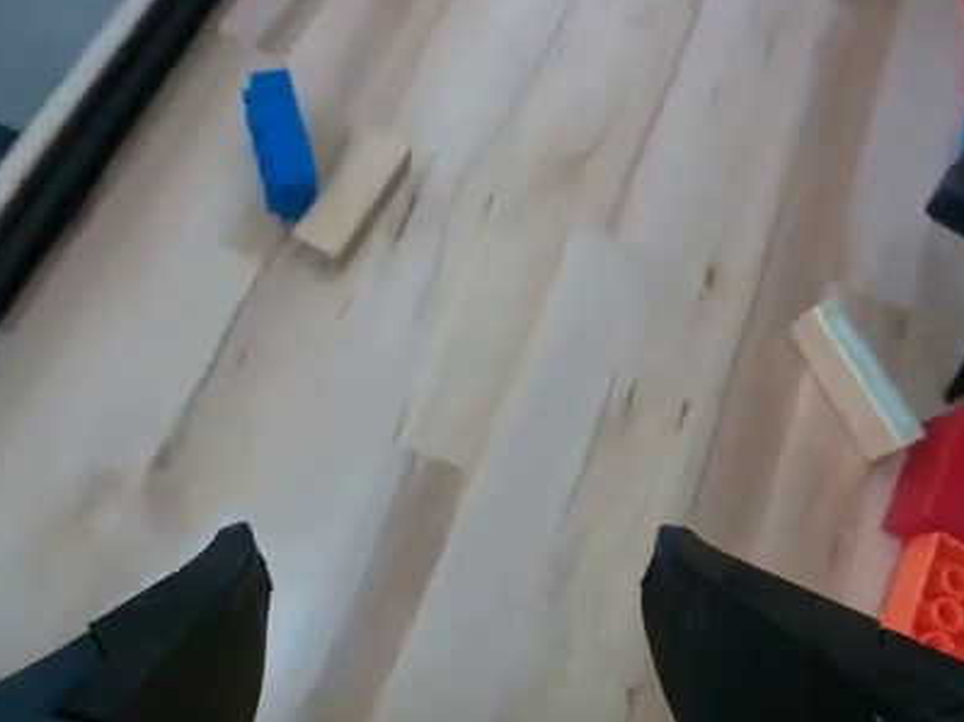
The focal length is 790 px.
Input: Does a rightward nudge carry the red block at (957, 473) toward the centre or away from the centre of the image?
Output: Away from the centre
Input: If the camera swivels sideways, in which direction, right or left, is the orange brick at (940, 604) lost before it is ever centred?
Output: Left
